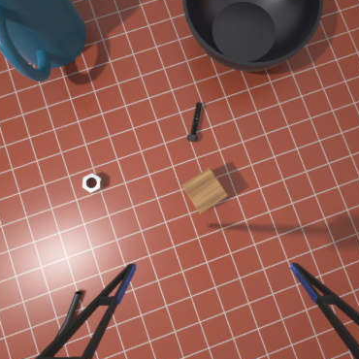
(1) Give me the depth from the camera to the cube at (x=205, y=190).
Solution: Its depth is about 178 mm.
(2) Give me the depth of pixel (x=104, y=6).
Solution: Its depth is about 240 mm.
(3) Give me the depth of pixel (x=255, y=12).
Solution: Its depth is about 221 mm.
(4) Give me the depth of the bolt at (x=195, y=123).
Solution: Its depth is about 209 mm.
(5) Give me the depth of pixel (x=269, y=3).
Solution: Its depth is about 217 mm.
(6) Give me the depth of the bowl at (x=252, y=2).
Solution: Its depth is about 222 mm.
